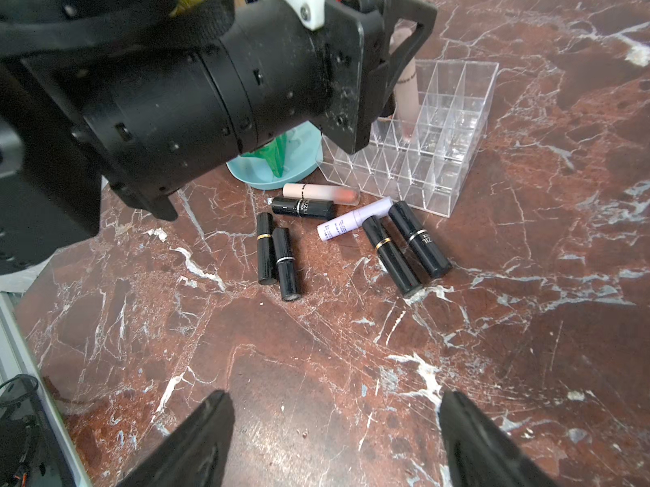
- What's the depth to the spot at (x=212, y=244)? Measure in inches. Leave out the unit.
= 14
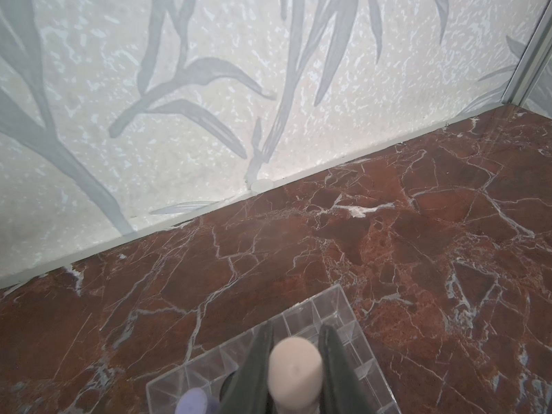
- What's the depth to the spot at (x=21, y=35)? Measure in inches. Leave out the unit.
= 9
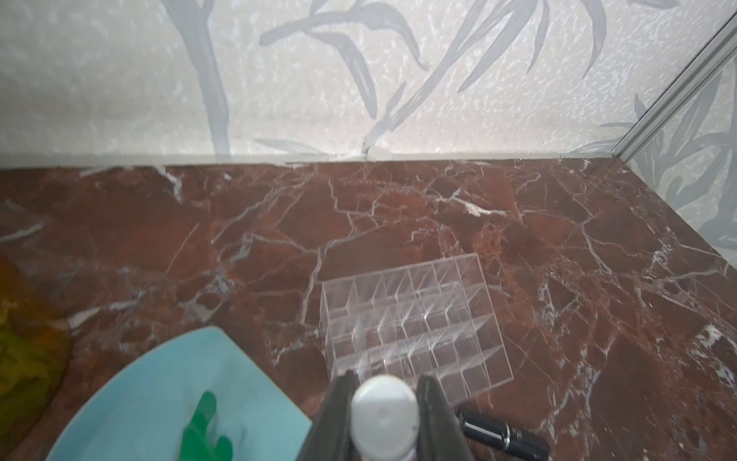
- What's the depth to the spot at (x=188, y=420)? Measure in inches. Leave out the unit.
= 9
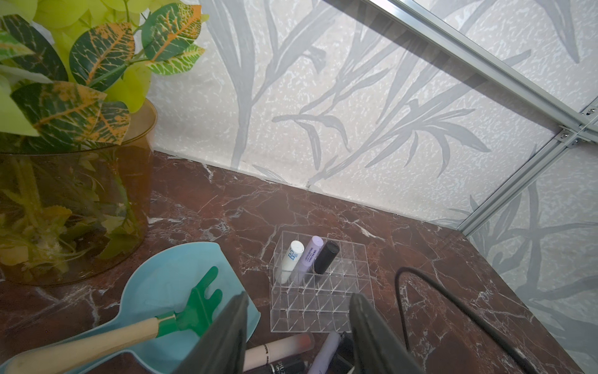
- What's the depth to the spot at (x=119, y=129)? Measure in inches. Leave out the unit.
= 6
